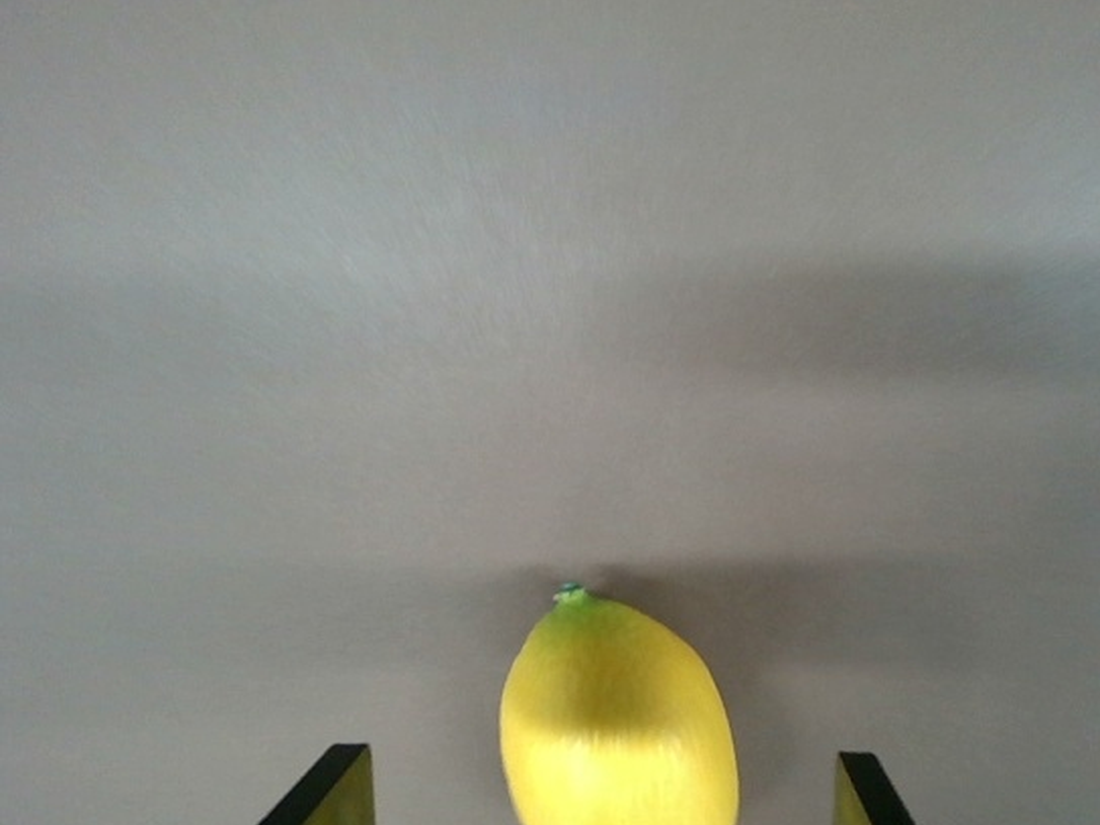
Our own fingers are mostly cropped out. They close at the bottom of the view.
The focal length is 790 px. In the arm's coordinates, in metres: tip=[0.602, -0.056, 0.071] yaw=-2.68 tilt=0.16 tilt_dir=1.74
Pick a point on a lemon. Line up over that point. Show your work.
Lemon: at (614, 726)
Going straight down, the gripper lands at: (612, 749)
Error right in the picture ≈ 0.000 m
Error up in the picture ≈ 0.004 m
Picture right, in the arm's axes = (cos(yaw), sin(yaw)) = (cos(-2.68), sin(-2.68)) = (-0.895, -0.445)
Picture up, in the arm's axes = (-sin(yaw), cos(yaw)) = (0.445, -0.895)
Move = error right × picture right + error up × picture up = 0.000 × (-0.895, -0.445) + 0.004 × (0.445, -0.895) = (0.002, -0.004) m
New position = tip + move = (0.602, -0.056) + (0.002, -0.004) = (0.604, -0.060) m
Length of the move = √(0.002² + (-0.004)²) = 0.004 m
Lined up already (within 0.02 m)? 0.004 < 0.02, so yes
